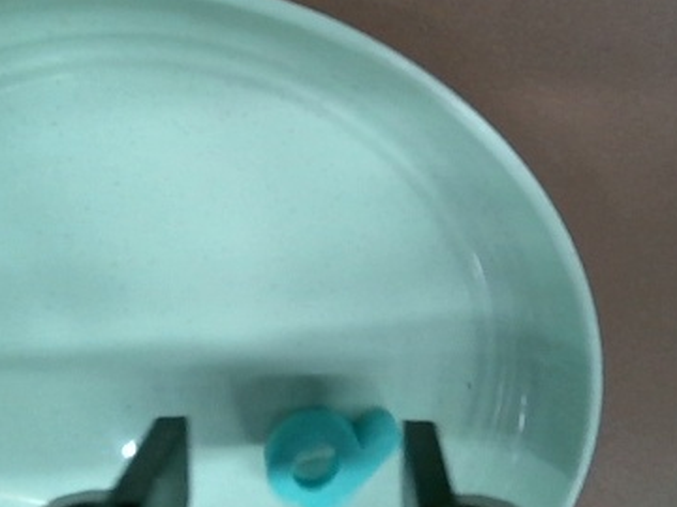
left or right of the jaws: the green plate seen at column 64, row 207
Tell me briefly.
Left, that's it.
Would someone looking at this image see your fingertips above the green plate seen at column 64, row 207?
No.
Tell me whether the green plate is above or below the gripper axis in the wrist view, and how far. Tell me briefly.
A correction of 58 mm up.
